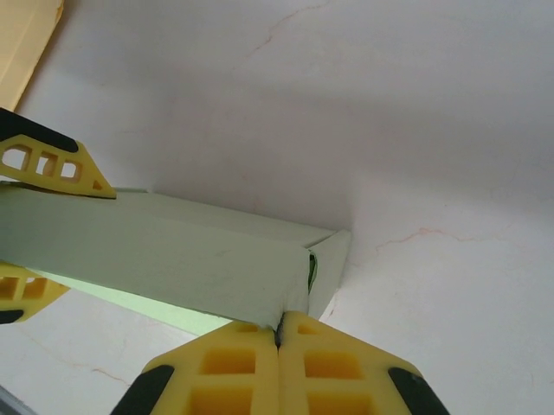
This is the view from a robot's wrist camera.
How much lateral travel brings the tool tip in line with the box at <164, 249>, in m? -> My estimate is 0.03 meters to the left.
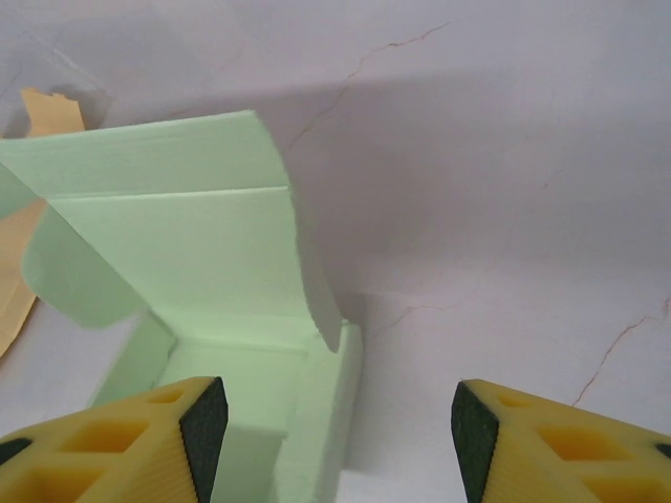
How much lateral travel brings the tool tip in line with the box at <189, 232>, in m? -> My estimate is 0.08 meters to the left.
